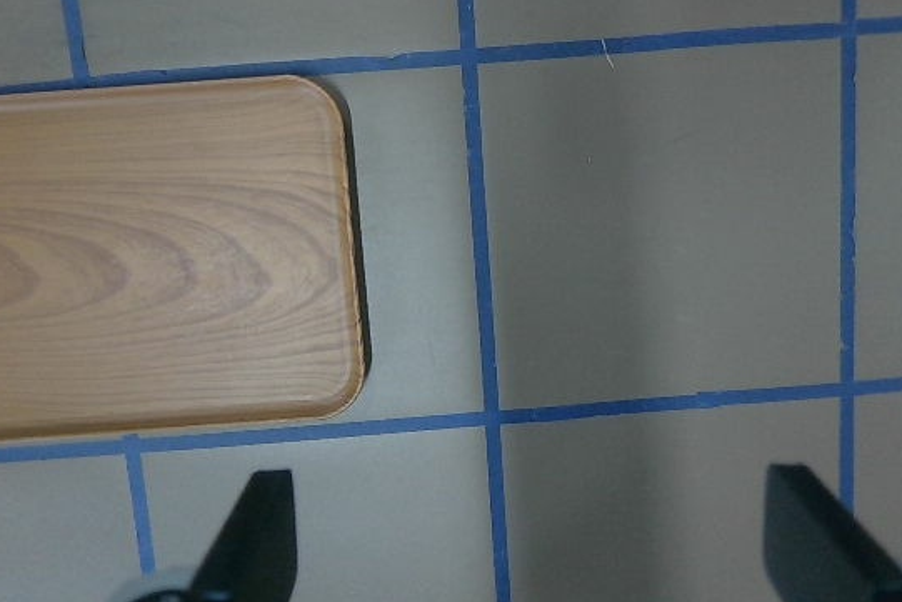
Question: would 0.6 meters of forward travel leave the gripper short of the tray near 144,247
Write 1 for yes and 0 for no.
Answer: 0

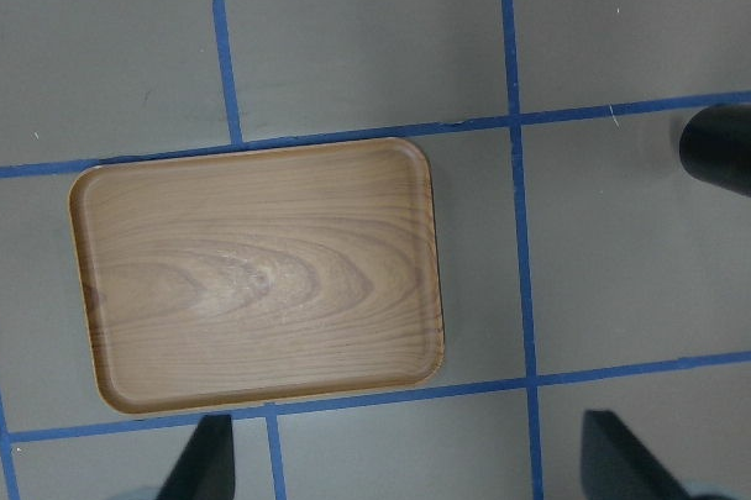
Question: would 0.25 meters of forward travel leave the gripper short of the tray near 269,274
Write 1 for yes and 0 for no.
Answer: 1

